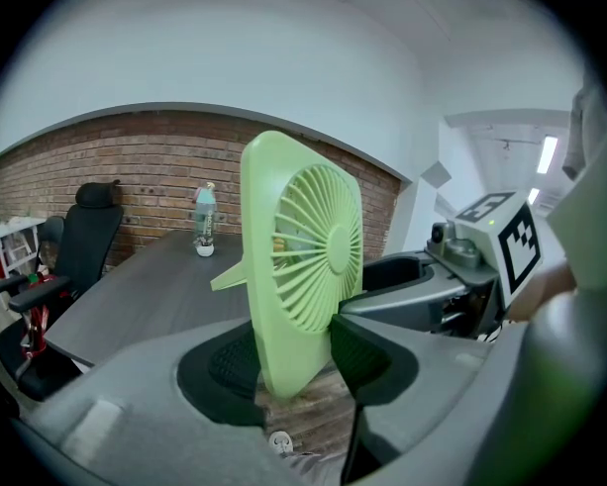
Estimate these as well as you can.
The estimated depth of the point at (217,169) from the camera is seventy-one centimetres.
Out of the point at (416,212) and the point at (311,317), the one further from the camera is the point at (416,212).
The point at (416,212) lies at a distance from the point at (332,324) of about one hundred forty-eight centimetres.
The point at (170,249) appears at a camera distance of forty-seven centimetres.
The straight-line distance between the point at (311,317) and the point at (170,249) is sixty-four centimetres.
The estimated distance from the point at (217,169) to the point at (394,200) is one hundred forty-five centimetres.
The point at (332,324) appears at a camera distance of ten centimetres.
Seen from the camera, the point at (188,284) lies at a depth of thirty-three centimetres.
